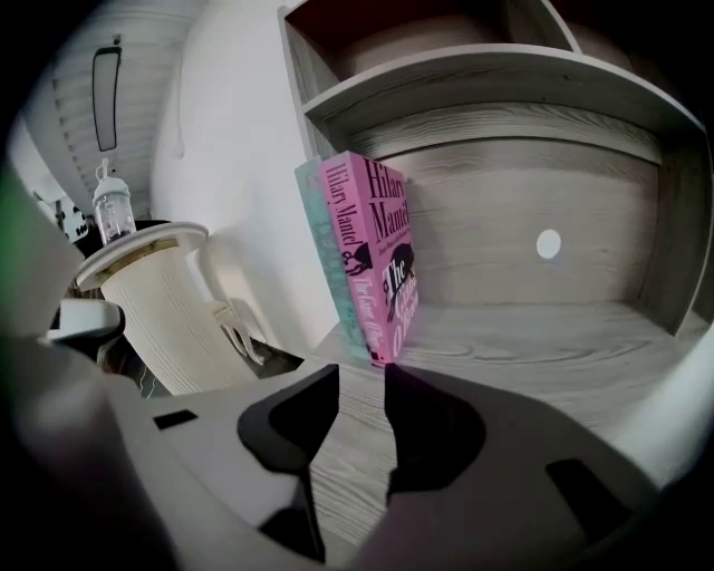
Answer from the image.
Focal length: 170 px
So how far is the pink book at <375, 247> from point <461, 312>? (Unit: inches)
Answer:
8.9
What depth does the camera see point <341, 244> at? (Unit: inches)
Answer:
6.1
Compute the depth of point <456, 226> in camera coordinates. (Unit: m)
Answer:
0.250
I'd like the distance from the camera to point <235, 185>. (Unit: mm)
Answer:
437
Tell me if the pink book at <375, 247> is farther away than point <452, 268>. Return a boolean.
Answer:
false
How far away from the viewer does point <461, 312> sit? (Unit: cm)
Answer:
27.9
